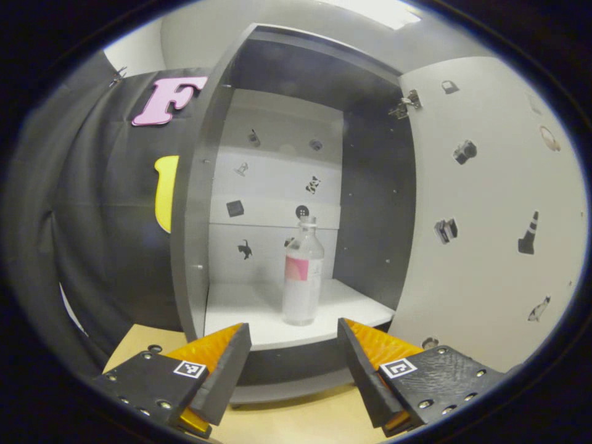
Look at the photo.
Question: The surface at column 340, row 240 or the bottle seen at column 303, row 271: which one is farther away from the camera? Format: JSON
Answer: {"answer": "surface at column 340, row 240"}

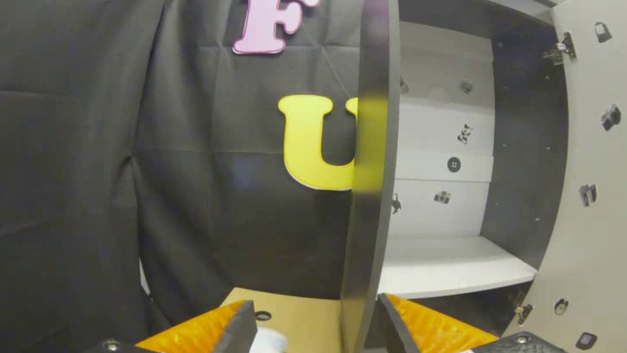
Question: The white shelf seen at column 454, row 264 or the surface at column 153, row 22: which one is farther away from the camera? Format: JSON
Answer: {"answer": "surface at column 153, row 22"}

